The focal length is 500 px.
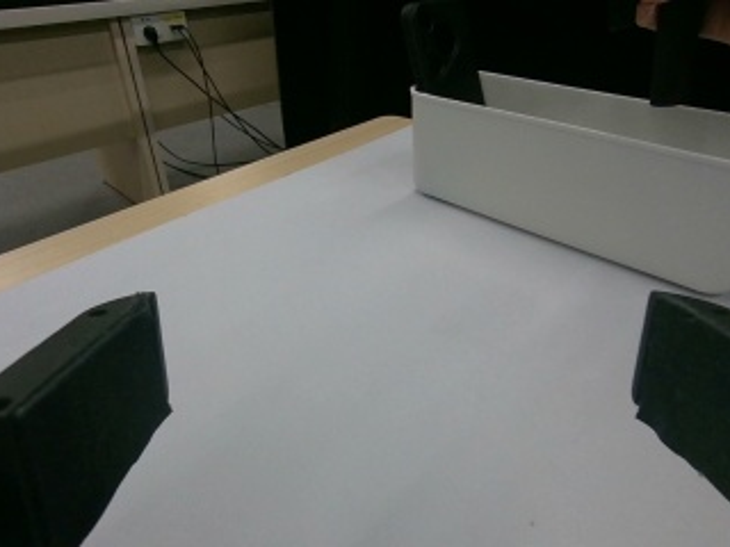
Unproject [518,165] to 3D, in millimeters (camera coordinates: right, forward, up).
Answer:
(116, 375, 82)

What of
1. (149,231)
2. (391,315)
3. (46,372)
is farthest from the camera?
(149,231)

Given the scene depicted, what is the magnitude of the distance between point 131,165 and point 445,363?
5.702ft

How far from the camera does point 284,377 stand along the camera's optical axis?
0.904ft

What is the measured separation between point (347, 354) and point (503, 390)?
90 mm

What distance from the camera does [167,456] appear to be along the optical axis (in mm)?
232

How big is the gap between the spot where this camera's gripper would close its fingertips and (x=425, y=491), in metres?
0.14

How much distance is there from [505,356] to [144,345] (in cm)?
24.3

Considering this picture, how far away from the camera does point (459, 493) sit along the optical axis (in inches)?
8.62

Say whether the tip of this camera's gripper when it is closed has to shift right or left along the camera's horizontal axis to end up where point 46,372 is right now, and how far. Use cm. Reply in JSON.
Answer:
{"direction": "left", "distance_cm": 5.0}

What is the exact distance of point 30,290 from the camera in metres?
0.34

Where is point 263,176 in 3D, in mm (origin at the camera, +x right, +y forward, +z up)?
(-111, 537, 106)

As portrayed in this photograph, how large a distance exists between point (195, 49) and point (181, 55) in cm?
4.9

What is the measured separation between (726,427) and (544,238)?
0.34 m

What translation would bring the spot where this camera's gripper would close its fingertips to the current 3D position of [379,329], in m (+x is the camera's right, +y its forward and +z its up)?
(0.000, 0.198, -0.028)

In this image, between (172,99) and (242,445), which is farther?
(172,99)

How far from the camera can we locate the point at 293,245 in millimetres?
394

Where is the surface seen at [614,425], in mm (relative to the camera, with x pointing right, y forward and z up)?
(126, 250, -77)

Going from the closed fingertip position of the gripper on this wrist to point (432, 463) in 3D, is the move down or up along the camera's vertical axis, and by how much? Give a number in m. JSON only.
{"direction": "down", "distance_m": 0.083}

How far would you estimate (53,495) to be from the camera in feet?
0.20

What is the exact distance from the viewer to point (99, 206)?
1.91 m

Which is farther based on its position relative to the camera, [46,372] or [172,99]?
[172,99]

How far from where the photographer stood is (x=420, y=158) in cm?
43.9

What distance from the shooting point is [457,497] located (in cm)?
21.7

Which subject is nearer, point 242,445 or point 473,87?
point 242,445

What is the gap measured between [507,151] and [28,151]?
1.52 m

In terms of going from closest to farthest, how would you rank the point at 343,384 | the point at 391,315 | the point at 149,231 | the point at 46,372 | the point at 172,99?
the point at 46,372
the point at 343,384
the point at 391,315
the point at 149,231
the point at 172,99
